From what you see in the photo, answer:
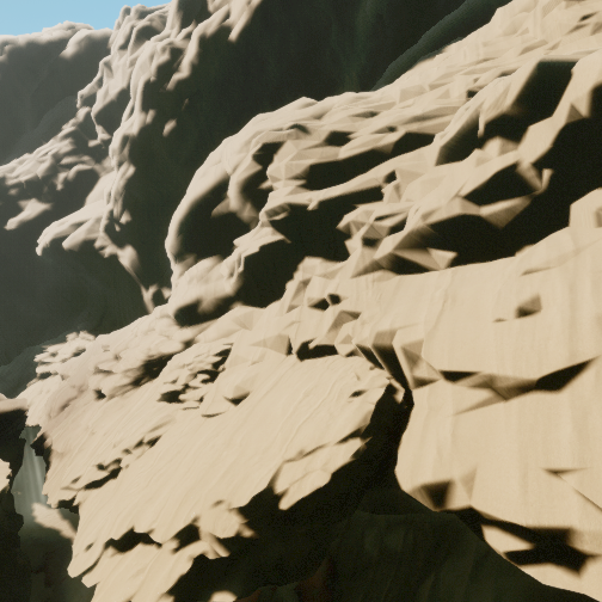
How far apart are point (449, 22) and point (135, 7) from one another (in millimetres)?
47845

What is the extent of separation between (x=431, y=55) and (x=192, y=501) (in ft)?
98.1

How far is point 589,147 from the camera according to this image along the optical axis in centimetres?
1039

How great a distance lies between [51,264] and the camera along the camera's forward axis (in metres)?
48.9

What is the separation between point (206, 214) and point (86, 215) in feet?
105

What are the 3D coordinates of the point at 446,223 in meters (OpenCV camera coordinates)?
(4.79, -2.50, 12.81)

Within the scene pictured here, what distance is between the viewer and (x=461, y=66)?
21286 millimetres

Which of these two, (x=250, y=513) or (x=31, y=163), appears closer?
(x=250, y=513)

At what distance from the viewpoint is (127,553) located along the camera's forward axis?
452 inches

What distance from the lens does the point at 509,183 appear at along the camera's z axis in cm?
1186

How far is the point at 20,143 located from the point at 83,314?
41503mm

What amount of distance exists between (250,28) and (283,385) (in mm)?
33280

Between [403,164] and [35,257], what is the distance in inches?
2134

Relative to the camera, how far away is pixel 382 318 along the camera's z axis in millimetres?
12097

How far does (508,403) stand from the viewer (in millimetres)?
8423

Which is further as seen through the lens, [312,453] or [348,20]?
[348,20]

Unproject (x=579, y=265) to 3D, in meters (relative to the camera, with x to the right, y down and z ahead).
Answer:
(6.65, -0.81, 9.22)

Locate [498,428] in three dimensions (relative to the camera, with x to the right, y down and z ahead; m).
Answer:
(4.27, 2.77, 8.13)

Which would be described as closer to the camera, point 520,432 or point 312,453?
point 520,432

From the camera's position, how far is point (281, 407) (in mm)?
12762

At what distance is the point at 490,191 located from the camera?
12.3m

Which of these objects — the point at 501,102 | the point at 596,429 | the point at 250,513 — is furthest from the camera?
the point at 501,102

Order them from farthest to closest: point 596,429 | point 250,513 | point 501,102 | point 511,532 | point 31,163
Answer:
1. point 31,163
2. point 501,102
3. point 250,513
4. point 511,532
5. point 596,429
